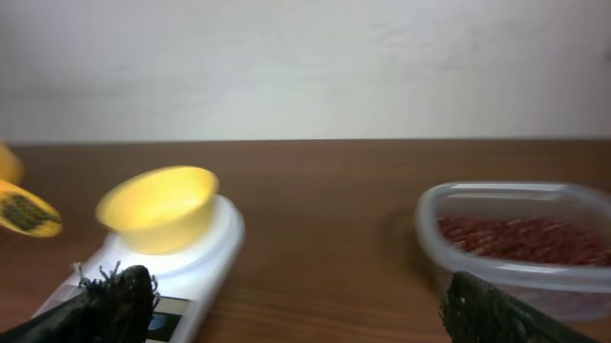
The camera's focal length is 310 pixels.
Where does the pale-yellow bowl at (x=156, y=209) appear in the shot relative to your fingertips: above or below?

Above

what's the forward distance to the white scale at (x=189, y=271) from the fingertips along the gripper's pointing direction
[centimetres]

17.0cm

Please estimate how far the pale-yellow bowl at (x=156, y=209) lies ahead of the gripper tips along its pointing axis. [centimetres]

25.3cm

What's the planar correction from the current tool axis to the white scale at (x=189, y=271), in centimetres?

Left 11.6cm, down 15.1cm

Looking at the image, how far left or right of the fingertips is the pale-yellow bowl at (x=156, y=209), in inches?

Left 7.2in

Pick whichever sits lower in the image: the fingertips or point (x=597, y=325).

Point (x=597, y=325)

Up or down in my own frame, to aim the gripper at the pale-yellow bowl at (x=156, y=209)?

Down

